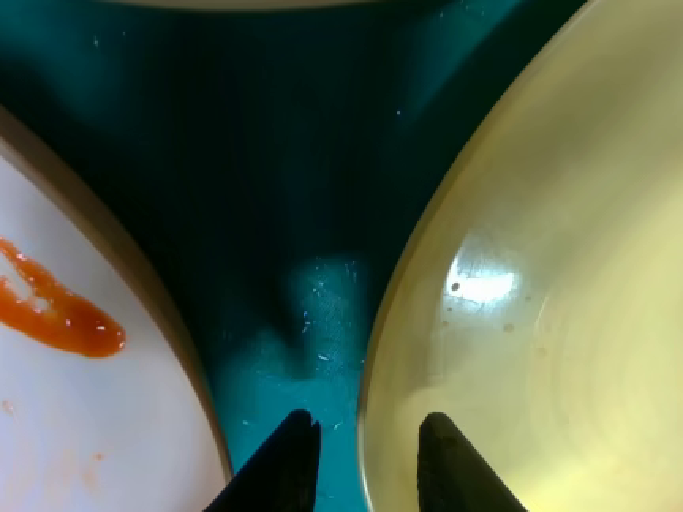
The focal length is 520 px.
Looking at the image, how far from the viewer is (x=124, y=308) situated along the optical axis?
3.69 inches

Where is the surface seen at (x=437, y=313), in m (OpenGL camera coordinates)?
(0.019, -0.011, -0.100)

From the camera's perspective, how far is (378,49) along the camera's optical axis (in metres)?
0.080

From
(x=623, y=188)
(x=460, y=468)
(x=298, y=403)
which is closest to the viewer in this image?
(x=460, y=468)

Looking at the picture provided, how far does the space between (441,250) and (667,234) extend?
4.5cm

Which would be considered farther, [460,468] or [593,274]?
[593,274]

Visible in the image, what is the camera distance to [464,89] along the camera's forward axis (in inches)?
3.27

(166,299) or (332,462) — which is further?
(332,462)

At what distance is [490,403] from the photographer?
110 millimetres

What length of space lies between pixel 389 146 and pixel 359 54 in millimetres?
16

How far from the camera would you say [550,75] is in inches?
3.18

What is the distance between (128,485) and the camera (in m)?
0.115

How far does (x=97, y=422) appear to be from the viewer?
0.348 feet

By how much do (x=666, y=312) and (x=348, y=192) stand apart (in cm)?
7.2

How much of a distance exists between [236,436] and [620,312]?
0.087 meters

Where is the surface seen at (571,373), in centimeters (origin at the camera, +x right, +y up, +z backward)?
(5.0, -2.5, -10.8)

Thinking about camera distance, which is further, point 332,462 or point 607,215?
point 332,462

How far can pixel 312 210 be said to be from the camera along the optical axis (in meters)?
0.092

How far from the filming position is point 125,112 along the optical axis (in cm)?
8.3

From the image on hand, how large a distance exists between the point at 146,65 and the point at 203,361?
57 millimetres

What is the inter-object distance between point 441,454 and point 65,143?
0.076m

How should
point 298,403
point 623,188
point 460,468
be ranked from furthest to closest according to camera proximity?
point 298,403 → point 623,188 → point 460,468

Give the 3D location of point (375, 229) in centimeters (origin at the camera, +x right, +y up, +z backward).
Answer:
(0.6, 0.5, -9.3)
